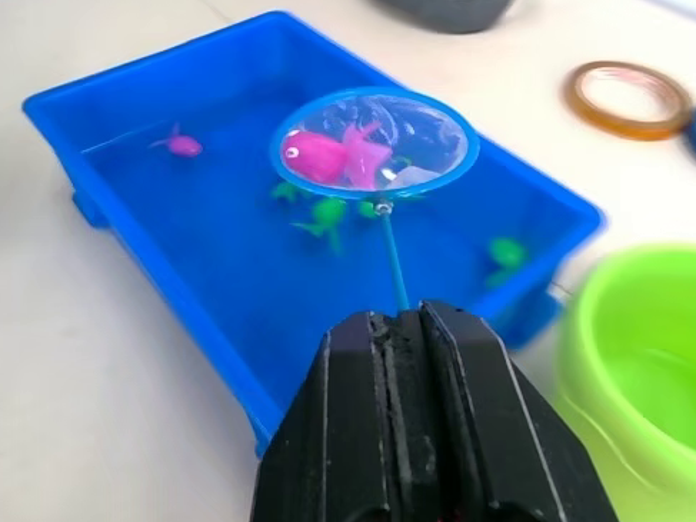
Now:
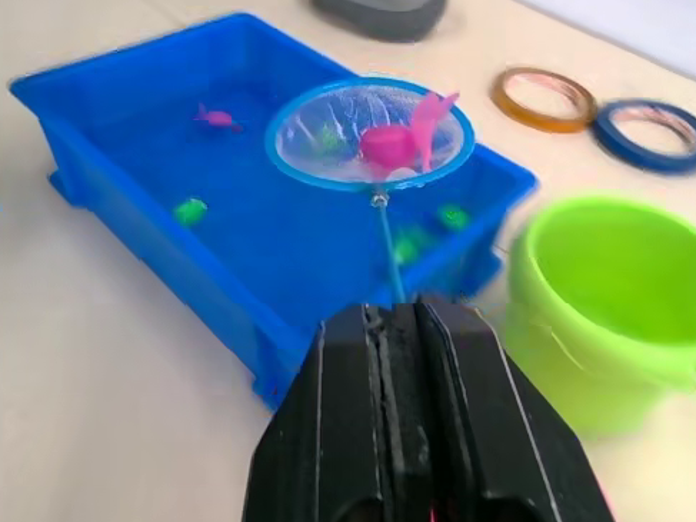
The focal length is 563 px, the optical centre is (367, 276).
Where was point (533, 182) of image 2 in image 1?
[600, 219]
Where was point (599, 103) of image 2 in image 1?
[695, 103]
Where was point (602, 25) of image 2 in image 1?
out of view
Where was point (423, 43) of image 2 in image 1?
[489, 34]
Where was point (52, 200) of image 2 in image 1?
[70, 221]
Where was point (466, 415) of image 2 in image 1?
on the gripper
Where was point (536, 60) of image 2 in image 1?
[621, 51]
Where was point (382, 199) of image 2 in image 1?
moved
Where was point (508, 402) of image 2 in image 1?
on the gripper
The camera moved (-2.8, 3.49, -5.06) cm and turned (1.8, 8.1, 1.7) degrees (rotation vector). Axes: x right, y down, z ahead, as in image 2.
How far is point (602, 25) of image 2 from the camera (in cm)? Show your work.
Same point in image 1: out of view, so can't triangulate
Depth ≈ 68.3 cm
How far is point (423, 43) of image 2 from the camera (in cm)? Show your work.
Same point in image 1: (489, 34)
Lens distortion: small
With the camera's turn undone = (489, 34) rotated by (-1.8, -8.1, -1.7) degrees = (400, 57)
Shift in x = 400 - 423 = -23 px
Pixels from centre = 400 - 367 = 33 px
Depth = (focal length * move right - pixels from centre * move ahead) / shift = (563 * (-2.8) - 33 * (-5.06)) / (-23) = (-1576.4 - (-166.98)) / (-23) = -1409.42 / (-23) = 61.3 cm
